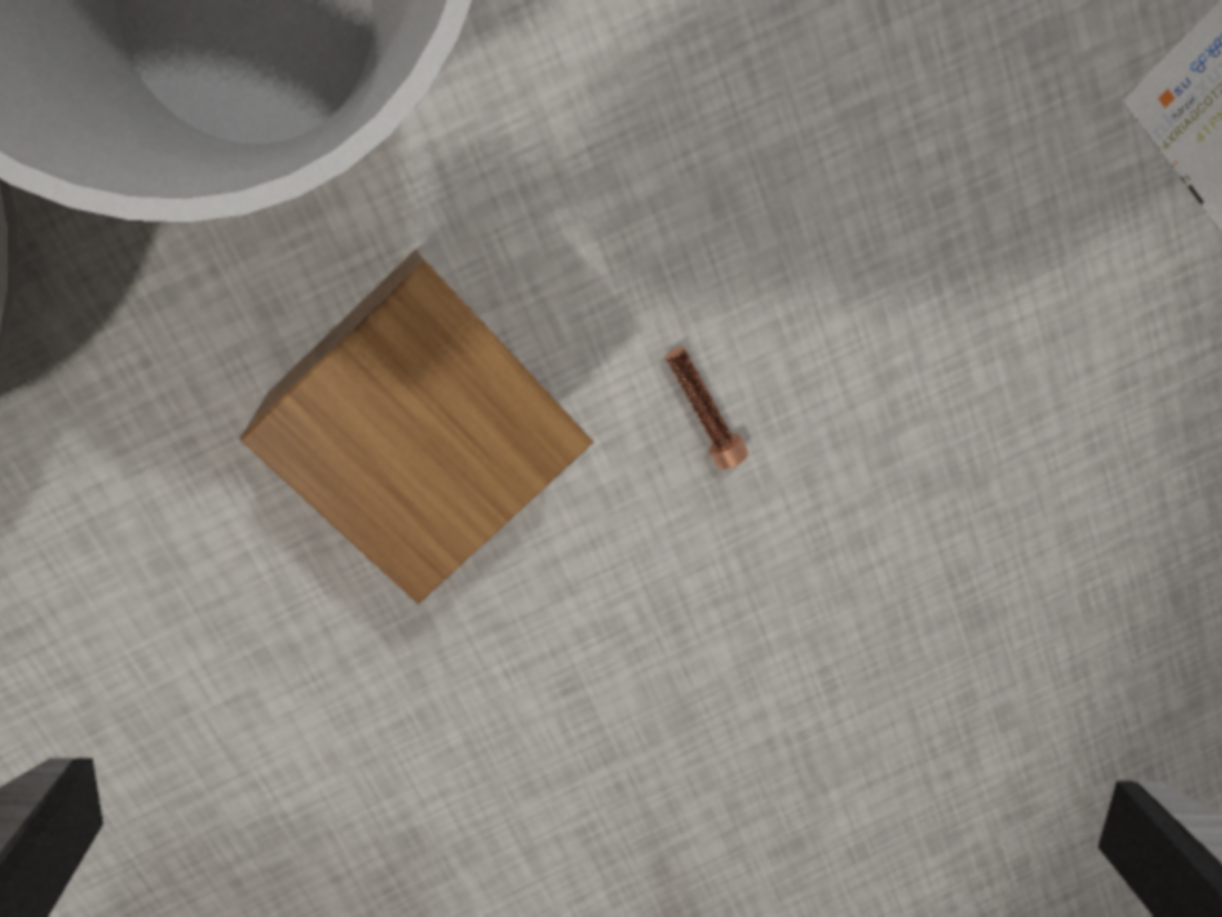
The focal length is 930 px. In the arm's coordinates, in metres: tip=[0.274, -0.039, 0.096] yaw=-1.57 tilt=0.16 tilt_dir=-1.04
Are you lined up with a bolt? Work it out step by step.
Bolt: pixel (707, 411)
Where the gripper would land: (493, 515)
Gap right in the image: about 0.061 m
Gap up in the image: about 0.012 m
Image right, in the arm's axes = (cos(yaw), sin(yaw)) = (cos(-1.57), sin(-1.57)) = (0.001, -1.000)
Image up, in the arm's axes = (-sin(yaw), cos(yaw)) = (1.000, 0.001)
Move = gap right * image right + gap up * image up = 0.061 * (0.001, -1.000) + 0.012 * (1.000, 0.001) = (0.012, -0.061) m
Goal = tip + move = (0.274, -0.039) + (0.012, -0.061) = (0.286, -0.100) m
Length of the move = sqrt(0.012^2 + (-0.061)^2) = 0.062 m
Lined up (within 0.02 m)? 0.062 >= 0.02, so no
